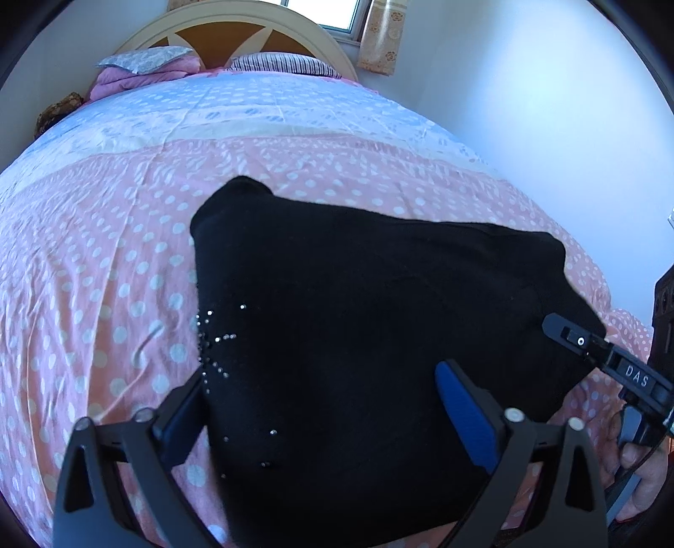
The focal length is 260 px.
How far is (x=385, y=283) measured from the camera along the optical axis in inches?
4.44

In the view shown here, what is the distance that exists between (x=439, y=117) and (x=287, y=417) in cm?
219.7

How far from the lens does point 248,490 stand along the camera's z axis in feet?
0.226

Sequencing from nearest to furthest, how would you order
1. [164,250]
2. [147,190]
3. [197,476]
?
[197,476] → [164,250] → [147,190]

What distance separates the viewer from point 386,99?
33.23 inches

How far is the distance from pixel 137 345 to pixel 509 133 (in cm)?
182.6

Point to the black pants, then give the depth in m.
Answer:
(362, 321), 0.103 m

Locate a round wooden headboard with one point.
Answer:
(252, 38)

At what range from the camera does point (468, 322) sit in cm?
11.3

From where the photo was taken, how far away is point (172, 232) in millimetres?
149

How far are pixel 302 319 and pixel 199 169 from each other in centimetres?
20.3

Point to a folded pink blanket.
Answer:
(121, 88)

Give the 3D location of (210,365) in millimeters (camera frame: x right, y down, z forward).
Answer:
(-43, 29, 83)

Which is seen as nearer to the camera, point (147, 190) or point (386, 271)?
point (386, 271)

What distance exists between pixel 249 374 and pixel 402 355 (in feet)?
0.202

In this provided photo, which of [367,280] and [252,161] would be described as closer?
[367,280]

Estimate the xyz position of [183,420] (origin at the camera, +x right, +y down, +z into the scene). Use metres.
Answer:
(-0.046, 0.042, 0.064)

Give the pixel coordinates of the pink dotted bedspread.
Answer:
[105, 253]

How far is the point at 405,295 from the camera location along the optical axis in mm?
113

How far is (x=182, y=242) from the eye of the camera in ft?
0.474

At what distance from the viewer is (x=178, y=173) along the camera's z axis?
0.200m
